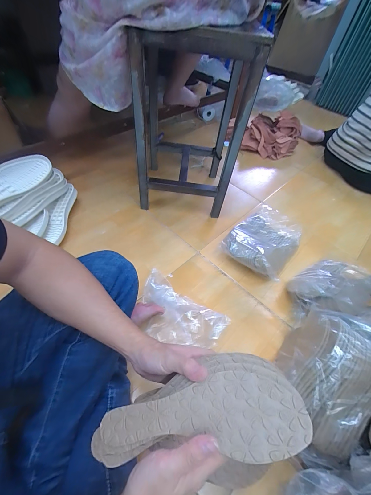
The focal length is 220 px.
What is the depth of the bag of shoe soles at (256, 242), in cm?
73.9
